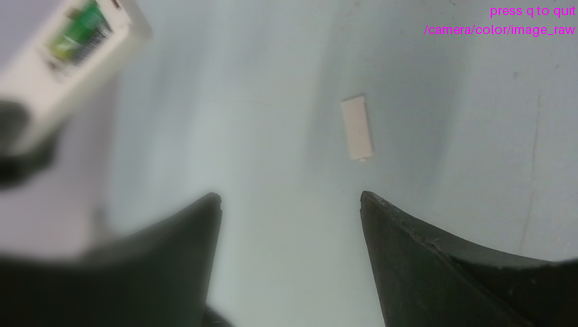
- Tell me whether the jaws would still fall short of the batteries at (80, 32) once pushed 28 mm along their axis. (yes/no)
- Yes.
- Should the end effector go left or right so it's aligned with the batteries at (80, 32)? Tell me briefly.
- Left, as far as I can tell.
